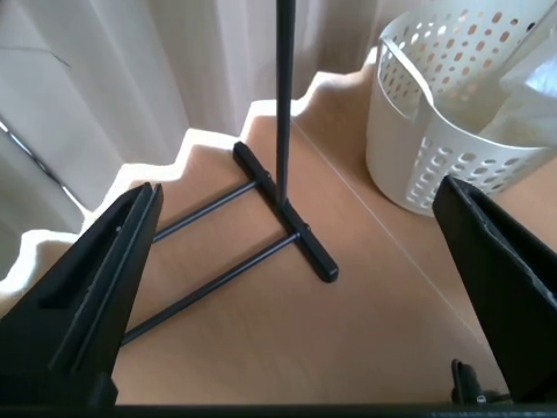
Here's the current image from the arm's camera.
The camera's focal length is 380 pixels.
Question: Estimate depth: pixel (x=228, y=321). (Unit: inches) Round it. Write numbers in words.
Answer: thirty inches

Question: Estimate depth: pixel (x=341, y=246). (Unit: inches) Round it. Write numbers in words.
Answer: thirty-three inches

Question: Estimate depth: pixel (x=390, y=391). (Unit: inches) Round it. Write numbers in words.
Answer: twenty-eight inches

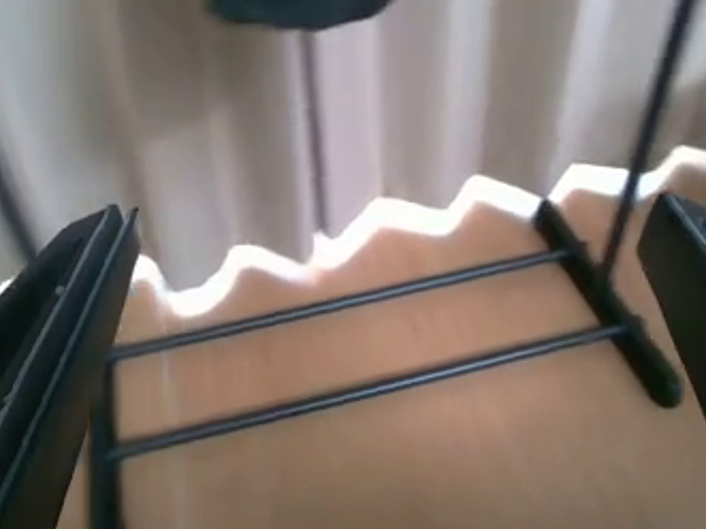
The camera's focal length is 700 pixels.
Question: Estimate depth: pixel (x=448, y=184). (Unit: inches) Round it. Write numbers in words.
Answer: forty-six inches

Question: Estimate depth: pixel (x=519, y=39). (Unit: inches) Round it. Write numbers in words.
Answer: forty-one inches

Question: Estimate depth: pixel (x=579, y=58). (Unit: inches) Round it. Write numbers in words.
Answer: forty-one inches

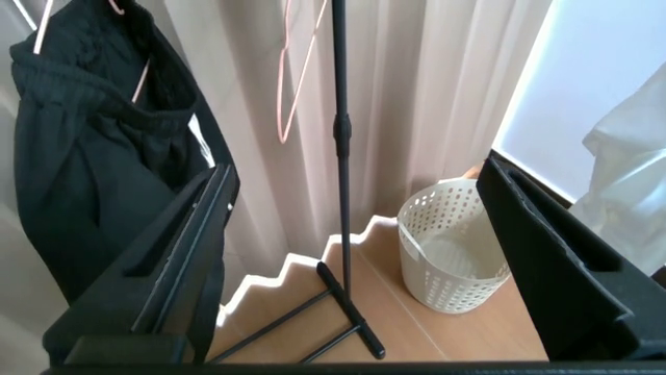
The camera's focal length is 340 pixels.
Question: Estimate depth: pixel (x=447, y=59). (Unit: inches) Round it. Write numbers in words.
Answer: forty-one inches

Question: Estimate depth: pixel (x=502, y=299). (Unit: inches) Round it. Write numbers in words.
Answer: forty-nine inches

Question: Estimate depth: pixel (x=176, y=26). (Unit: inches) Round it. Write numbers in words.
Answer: twenty-three inches

